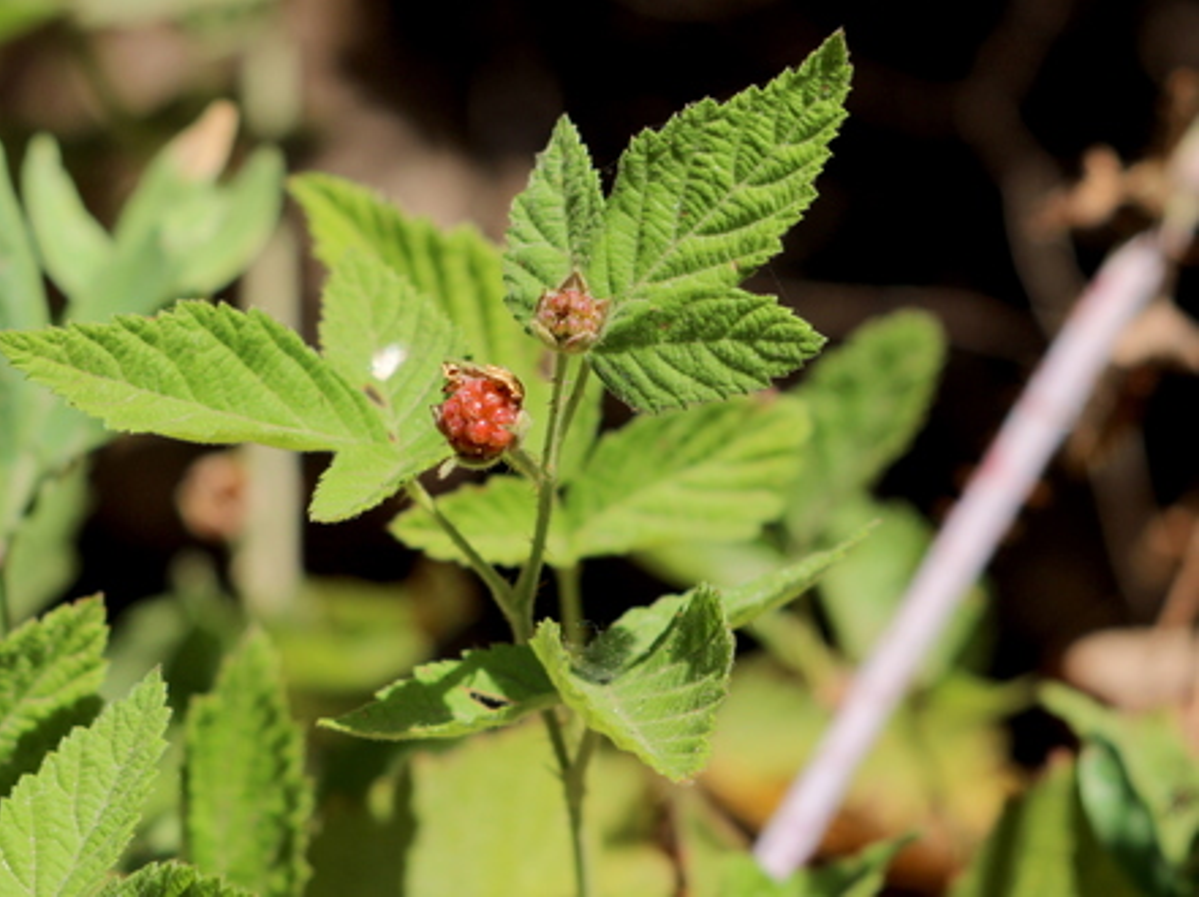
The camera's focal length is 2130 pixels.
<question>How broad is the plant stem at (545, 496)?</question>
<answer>The plant stem at (545, 496): about 0.2 cm.</answer>
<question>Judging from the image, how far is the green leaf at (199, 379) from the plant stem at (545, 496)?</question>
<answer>Somewhere around 4.7 cm.</answer>
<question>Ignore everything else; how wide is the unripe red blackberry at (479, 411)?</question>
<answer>About 1.1 cm across.</answer>
